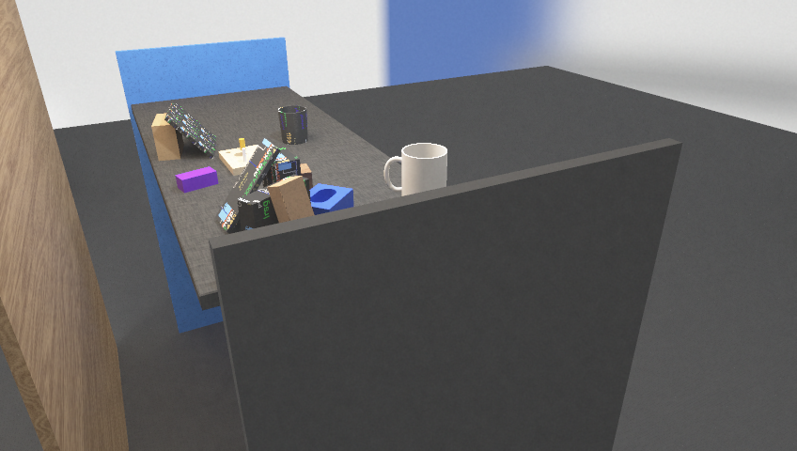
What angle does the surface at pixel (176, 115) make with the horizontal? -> 50 degrees.
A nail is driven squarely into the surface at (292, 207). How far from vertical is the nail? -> 73 degrees.
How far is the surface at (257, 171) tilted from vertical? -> 38 degrees.
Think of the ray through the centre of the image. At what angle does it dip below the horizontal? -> 27 degrees.
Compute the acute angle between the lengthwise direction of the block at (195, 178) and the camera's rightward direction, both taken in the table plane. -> 41 degrees.
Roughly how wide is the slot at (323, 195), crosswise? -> 3.7 centimeters.
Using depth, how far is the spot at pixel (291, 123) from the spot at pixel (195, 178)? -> 33.8 centimeters.
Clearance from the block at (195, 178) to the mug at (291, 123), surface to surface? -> 27.3 centimeters.
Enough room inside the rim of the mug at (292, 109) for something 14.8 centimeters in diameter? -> No.
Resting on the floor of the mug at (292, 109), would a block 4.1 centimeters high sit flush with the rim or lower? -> Yes.
